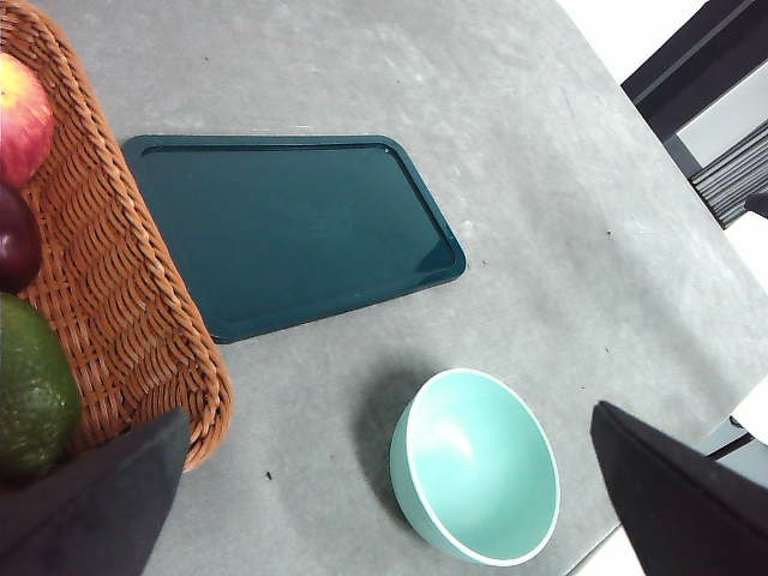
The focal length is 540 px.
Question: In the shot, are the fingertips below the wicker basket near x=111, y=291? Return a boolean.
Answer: True.

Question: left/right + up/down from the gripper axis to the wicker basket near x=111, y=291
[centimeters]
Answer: 15.4 centimeters left; 3.5 centimeters down.

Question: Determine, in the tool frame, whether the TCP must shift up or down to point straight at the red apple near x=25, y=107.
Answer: Up.

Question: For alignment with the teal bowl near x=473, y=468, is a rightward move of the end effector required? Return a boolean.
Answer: True

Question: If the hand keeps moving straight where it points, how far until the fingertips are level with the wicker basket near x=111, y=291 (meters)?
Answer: About 0.173 meters.

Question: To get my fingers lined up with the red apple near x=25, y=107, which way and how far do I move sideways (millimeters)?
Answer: 184 millimeters left.

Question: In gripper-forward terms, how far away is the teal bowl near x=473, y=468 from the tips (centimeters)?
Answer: About 21.1 centimeters.

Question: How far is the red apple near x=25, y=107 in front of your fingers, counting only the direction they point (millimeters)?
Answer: About 182 millimeters.

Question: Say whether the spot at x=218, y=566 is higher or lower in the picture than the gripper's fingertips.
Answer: Lower.

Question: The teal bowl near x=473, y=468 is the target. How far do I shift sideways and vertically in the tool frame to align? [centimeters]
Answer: 5.5 centimeters right; 18.3 centimeters down.

